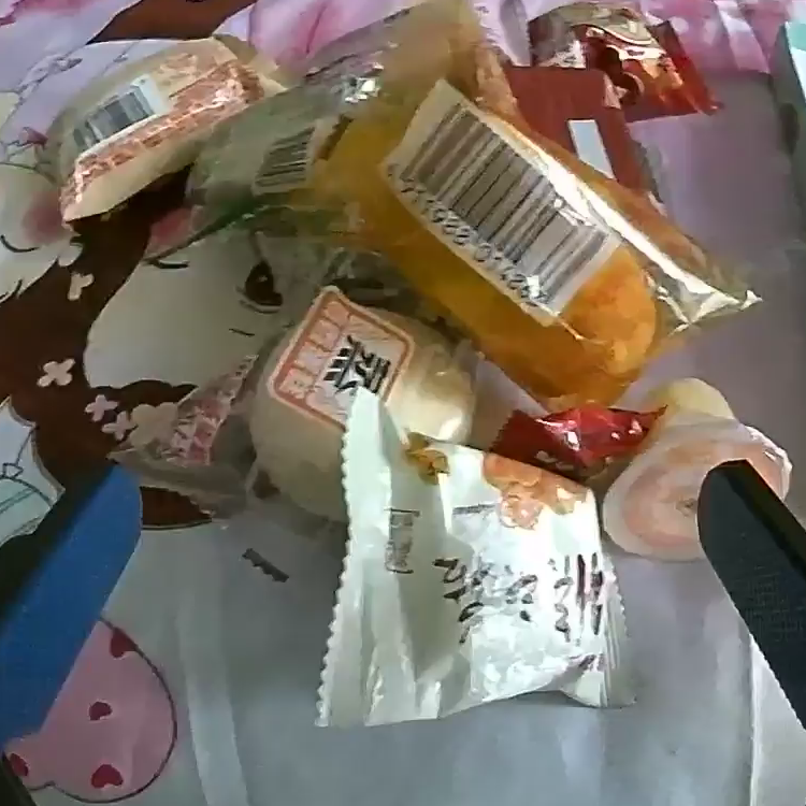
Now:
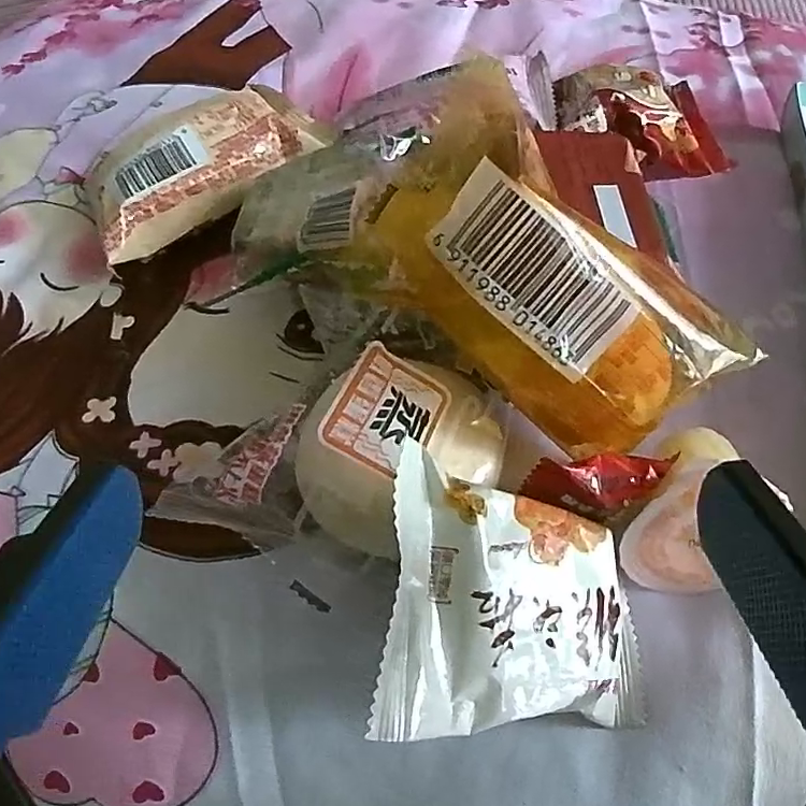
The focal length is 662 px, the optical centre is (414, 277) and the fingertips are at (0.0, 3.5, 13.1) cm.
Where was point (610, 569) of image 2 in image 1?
[592, 533]
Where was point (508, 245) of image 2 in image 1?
[468, 172]
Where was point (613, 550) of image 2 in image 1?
[594, 513]
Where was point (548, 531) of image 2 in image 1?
[522, 492]
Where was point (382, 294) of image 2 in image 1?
[338, 236]
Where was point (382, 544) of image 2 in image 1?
[338, 507]
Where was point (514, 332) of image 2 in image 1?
[476, 270]
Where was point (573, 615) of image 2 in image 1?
[550, 585]
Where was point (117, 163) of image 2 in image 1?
[75, 118]
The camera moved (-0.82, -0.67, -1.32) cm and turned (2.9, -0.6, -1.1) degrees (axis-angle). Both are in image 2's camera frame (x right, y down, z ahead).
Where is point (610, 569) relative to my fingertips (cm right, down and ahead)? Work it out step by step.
Match in image 1: (592, 533)
Lens distortion: too large to triangulate
Estimated depth ≈ 15.3 cm
Right of the camera ≈ 5.0 cm
Down from the camera ≈ 7.5 cm
Offset = (right, down, depth) − fingertips = (5.0, 7.5, 15.3) − (0.0, 3.5, 13.1) = (5.0, 4.0, 2.2) cm
Between the fingers? no
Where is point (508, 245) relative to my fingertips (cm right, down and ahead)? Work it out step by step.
Match in image 1: (468, 172)
Lens distortion: small
With the camera's turn undone = (468, 172) rotated by (-2.9, 0.6, 1.1) degrees = (476, 207)
Parallax in y = 207 − 245 = -38 px
Pixels from centre = 207 − 277 = -70 px
Depth = (focal length × move down − pixels from centre × move ahead) / parallax = (662 × (-0.67) − (-70) × (-1.32)) / (-38) = (-443.54 − 92.4) / (-38) = -535.94 / (-38) = 14.1 cm
Right of the camera = (x − centre x) × depth / focal length = (508 − 414) × 14.1 / 662 = 2.0 cm
Down from the camera = (y − centre y) × depth / focal length = (245 − 277) × 14.1 / 662 = -0.7 cm
Offset = (right, down, depth) − fingertips = (2.0, -0.7, 14.1) − (0.0, 3.5, 13.1) = (2.0, -4.2, 1.0) cm
Between the fingers? no
